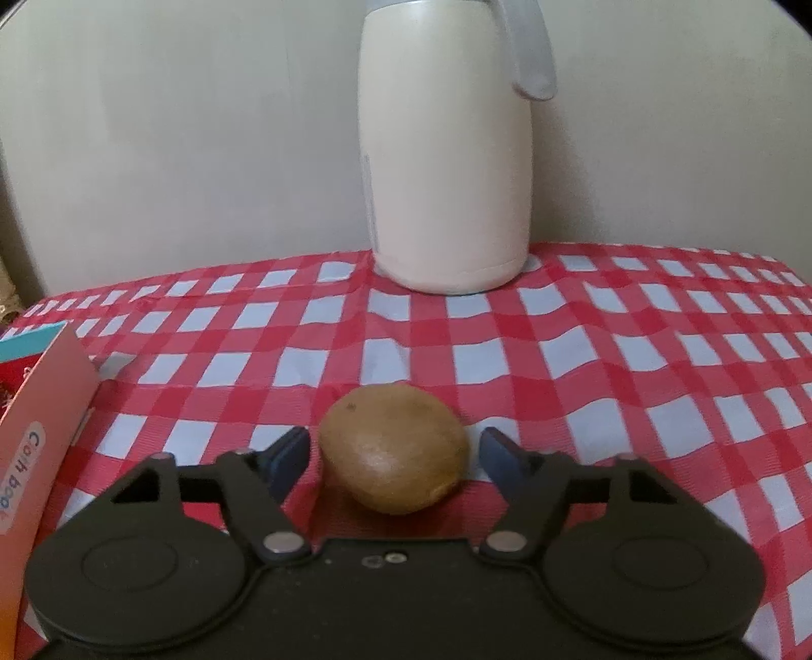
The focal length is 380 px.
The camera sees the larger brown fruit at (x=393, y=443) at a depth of 12.8 centimeters.
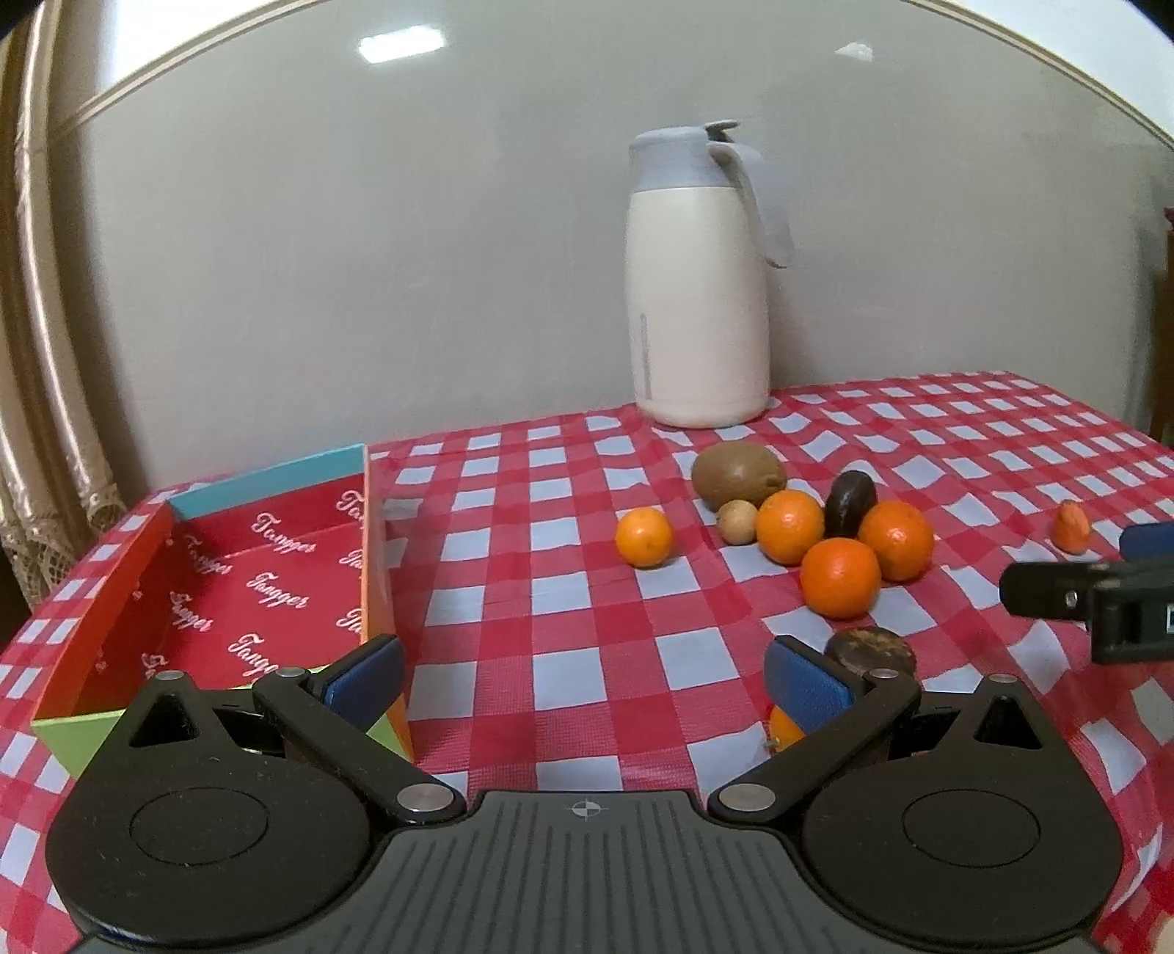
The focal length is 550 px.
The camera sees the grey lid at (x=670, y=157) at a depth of 36.7 centimeters.
